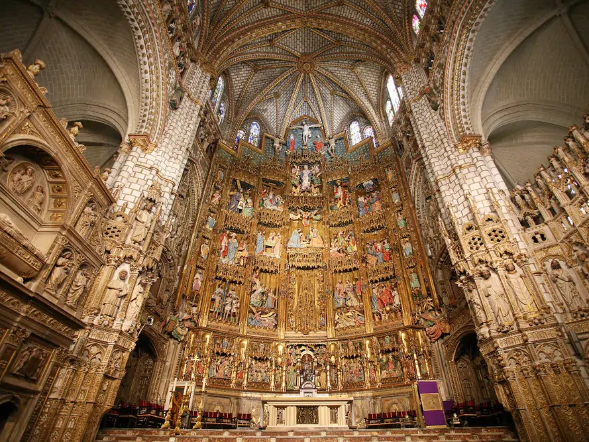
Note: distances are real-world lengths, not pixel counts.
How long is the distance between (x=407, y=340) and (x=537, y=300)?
666 centimetres

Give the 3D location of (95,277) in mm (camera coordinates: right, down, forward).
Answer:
(-5458, 1550, 9575)

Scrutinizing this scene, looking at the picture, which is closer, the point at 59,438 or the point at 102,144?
the point at 59,438

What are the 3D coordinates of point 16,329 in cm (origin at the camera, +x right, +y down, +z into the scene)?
(-553, 217, 699)

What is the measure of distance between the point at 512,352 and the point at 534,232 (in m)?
3.83

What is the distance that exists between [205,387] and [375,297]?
28.7 feet

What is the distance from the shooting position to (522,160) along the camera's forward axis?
1526 centimetres

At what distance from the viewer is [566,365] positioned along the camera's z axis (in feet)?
26.2

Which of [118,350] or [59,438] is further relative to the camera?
[118,350]

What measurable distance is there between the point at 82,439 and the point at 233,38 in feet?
65.1

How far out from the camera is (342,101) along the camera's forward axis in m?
26.3

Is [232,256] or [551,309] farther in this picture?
[232,256]

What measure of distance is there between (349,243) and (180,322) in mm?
9808

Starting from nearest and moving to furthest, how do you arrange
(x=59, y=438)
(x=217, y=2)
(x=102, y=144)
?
1. (x=59, y=438)
2. (x=102, y=144)
3. (x=217, y=2)

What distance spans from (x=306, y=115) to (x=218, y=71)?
921 centimetres

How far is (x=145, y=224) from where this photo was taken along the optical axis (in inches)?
431

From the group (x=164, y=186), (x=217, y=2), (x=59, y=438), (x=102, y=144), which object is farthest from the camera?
(x=217, y=2)

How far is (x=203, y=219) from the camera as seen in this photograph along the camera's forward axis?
18.2 metres

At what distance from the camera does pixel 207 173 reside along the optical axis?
1977 cm

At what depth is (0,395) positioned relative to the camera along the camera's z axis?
6.68 meters

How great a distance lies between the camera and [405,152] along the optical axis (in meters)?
18.7

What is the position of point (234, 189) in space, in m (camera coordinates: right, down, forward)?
(-3.67, -1.94, 21.01)

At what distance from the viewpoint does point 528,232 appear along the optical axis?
10.3 metres
